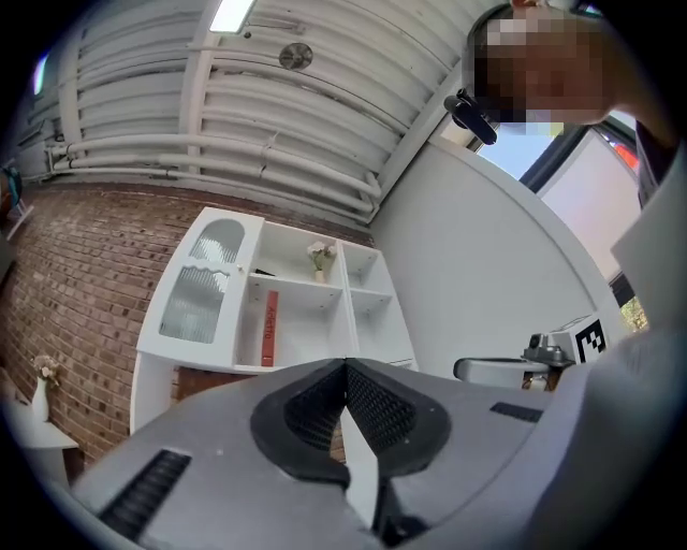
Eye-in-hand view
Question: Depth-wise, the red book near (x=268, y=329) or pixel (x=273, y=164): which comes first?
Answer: the red book near (x=268, y=329)

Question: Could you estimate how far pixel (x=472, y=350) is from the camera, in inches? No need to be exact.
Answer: 27 in

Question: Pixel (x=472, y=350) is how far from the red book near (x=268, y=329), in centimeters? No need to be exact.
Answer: 97 cm

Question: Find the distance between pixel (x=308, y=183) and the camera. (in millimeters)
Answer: 1160 mm

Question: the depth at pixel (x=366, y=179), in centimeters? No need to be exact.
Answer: 150 cm

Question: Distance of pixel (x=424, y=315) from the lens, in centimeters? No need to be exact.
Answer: 100 cm

